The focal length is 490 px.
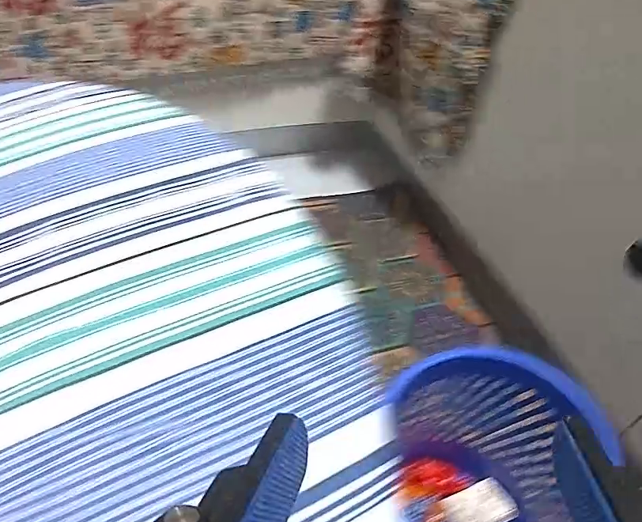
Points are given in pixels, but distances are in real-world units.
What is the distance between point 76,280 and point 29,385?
0.196 feet

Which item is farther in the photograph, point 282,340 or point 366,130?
point 366,130

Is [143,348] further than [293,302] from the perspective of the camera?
No

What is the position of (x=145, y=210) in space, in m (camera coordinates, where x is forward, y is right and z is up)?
(0.261, -0.099, 0.029)

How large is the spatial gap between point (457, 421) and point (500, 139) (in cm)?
45.1

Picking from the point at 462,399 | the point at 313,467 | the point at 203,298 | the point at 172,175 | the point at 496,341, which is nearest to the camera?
the point at 313,467

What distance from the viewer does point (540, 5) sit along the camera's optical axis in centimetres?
58.3

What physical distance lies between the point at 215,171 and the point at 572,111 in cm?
51.3

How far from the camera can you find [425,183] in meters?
0.959

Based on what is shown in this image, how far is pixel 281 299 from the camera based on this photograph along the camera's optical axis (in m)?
0.225

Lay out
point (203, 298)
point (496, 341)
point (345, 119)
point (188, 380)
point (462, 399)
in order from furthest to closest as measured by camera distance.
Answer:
point (345, 119) → point (496, 341) → point (462, 399) → point (203, 298) → point (188, 380)

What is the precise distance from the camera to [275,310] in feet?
0.722

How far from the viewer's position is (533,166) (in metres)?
0.673

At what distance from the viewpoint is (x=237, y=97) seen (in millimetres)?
963

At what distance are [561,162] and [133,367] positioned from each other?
62.4cm

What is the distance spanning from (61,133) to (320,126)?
83.5 centimetres

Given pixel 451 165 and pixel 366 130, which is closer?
pixel 451 165

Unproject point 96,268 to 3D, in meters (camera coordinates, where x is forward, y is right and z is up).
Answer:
(0.225, -0.113, -0.002)

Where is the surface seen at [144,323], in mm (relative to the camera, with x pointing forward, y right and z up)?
(206, -79, -26)

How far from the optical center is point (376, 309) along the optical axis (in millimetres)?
825

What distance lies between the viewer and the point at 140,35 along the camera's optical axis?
76.9cm

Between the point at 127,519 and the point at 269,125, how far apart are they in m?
0.984

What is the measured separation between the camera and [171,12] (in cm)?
76.2
